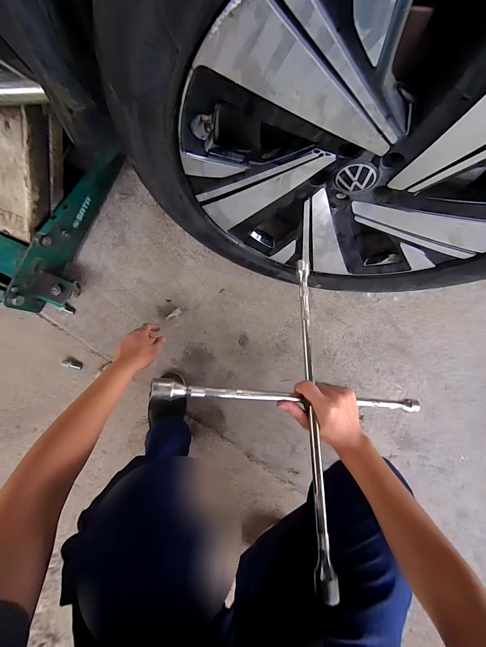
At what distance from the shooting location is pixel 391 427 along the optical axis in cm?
78.2

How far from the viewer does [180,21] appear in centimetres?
24.3

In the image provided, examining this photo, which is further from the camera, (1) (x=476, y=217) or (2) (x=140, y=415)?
(2) (x=140, y=415)

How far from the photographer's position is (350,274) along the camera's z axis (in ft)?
2.15

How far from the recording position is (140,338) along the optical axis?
1.941 feet

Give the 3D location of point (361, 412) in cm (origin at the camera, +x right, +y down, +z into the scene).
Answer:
(34.4, 25.8, 78.2)

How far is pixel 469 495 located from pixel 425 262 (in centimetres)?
71.5

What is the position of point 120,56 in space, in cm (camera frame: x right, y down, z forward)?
(-12.8, -28.0, 28.2)

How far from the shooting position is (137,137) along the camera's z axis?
370 mm

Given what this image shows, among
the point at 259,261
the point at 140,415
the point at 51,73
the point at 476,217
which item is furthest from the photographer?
the point at 140,415

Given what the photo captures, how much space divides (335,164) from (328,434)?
0.41 m

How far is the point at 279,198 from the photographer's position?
0.48 m

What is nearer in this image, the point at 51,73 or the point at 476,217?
the point at 51,73

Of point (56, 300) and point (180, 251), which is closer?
point (56, 300)

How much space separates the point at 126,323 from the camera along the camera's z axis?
2.590ft

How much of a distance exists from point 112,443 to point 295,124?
2.738ft

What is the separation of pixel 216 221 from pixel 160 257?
0.32 meters

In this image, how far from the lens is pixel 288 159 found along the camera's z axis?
1.321 ft

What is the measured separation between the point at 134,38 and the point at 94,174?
58.0 cm

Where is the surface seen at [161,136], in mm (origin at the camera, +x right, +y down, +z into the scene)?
(-112, -256, 368)

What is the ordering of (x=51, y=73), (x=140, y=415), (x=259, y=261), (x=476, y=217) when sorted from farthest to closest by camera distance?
(x=140, y=415) → (x=259, y=261) → (x=476, y=217) → (x=51, y=73)

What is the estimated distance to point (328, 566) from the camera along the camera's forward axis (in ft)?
1.17

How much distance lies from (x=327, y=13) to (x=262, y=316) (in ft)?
2.04
